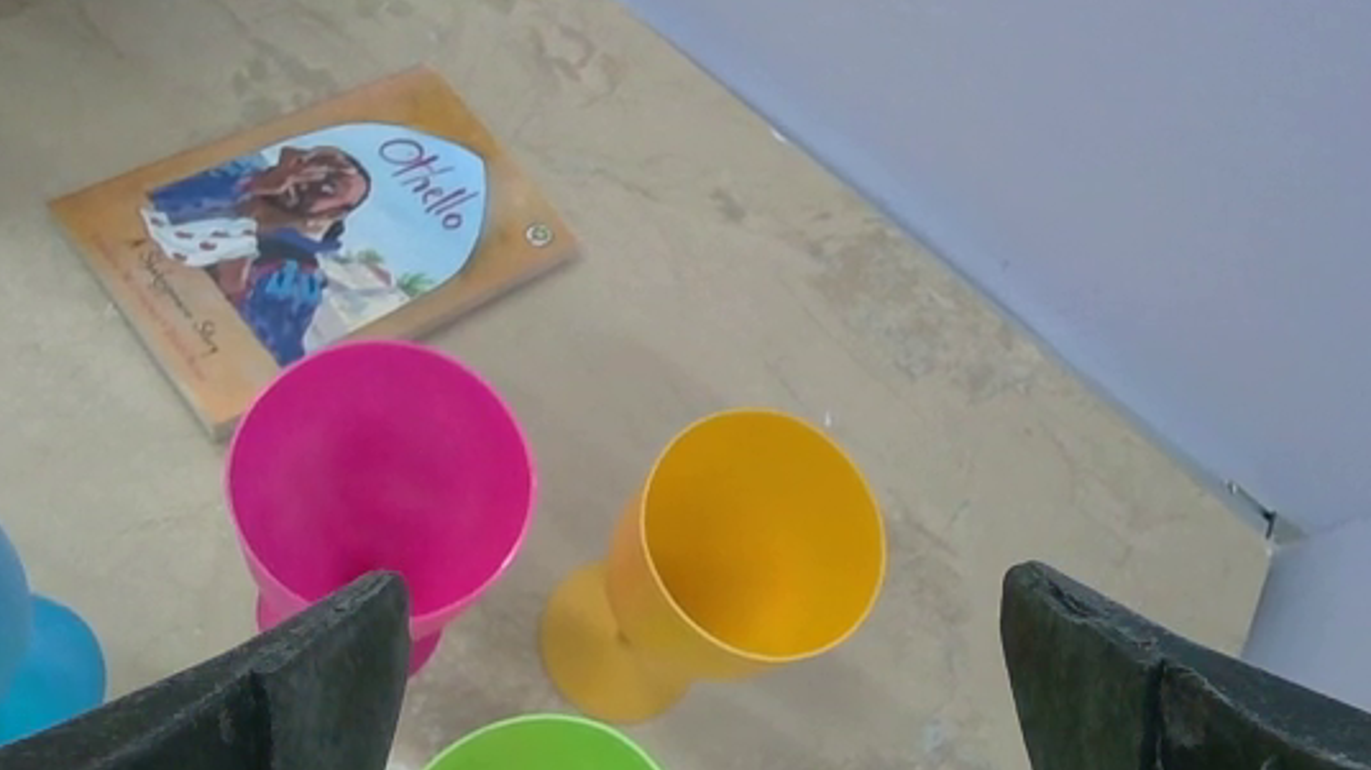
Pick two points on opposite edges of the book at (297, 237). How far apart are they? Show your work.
True size: about 19.7 cm
Opposite edges: (132, 321), (493, 138)
Size in the image = sqrt((493 - 132)^2 + (321 - 138)^2) = 405 px
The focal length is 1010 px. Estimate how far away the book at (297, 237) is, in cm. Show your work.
Distance from the camera = focal length * true size / size in the image = 1010 * 19.7 / 405 = 49.1 cm
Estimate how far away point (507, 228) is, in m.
0.504
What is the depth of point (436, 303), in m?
0.474
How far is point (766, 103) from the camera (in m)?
0.608
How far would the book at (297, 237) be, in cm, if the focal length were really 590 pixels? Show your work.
Distance from the camera = focal length * true size / size in the image = 590 * 19.7 / 405 = 28.7 cm
